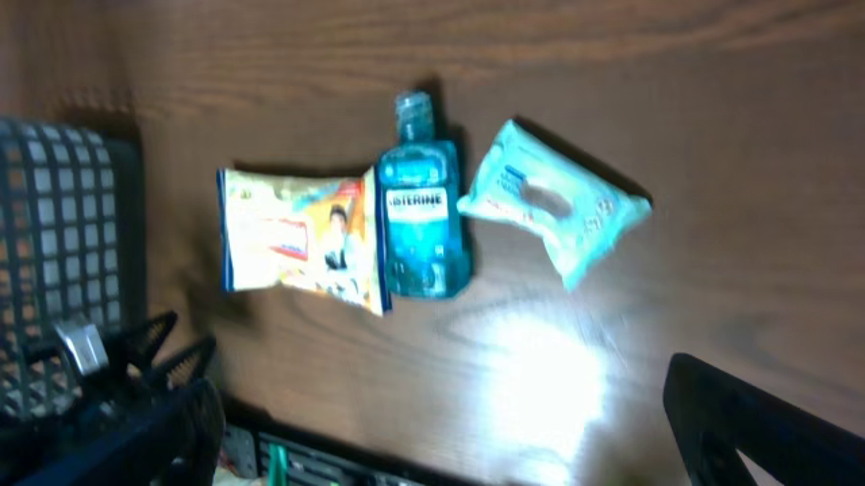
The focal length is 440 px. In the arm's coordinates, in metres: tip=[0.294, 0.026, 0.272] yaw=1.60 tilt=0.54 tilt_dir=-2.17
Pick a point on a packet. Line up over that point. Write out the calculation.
Packet: at (535, 193)
Spot straight below the gripper: (581, 251)
Error right in the picture ≈ -0.035 m
Error up in the picture ≈ 0.041 m
Picture right, in the arm's axes = (cos(yaw), sin(yaw)) = (cos(1.60), sin(1.60)) = (-0.029, 1.000)
Picture up, in the arm's axes = (-sin(yaw), cos(yaw)) = (-1.000, -0.029)
Move = error right × picture right + error up × picture up = -0.035 × (-0.029, 1.000) + 0.041 × (-1.000, -0.029) = (-0.040, -0.036) m
Target = tip + move = (0.294, 0.026) + (-0.040, -0.036) = (0.254, -0.010) m
Length of the move = √((-0.040)² + (-0.036)²) = 0.054 m
Lined up before the move (within 0.02 m)? 0.054 ≥ 0.02, so no
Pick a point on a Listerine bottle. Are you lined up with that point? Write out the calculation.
Listerine bottle: at (427, 265)
Spot straight below the gripper: (581, 251)
Error right in the picture ≈ -0.124 m
Error up in the picture ≈ -0.020 m
Picture right, in the arm's axes = (cos(yaw), sin(yaw)) = (cos(1.60), sin(1.60)) = (-0.029, 1.000)
Picture up, in the arm's axes = (-sin(yaw), cos(yaw)) = (-1.000, -0.029)
Move = error right × picture right + error up × picture up = -0.124 × (-0.029, 1.000) + (-0.020) × (-1.000, -0.029) = (0.024, -0.123) m
Target = tip + move = (0.294, 0.026) + (0.024, -0.123) = (0.318, -0.097) m
Length of the move = √(0.024² + (-0.123)²) = 0.125 m
Lined up (within 0.02 m)? 0.125 ≥ 0.02, so no
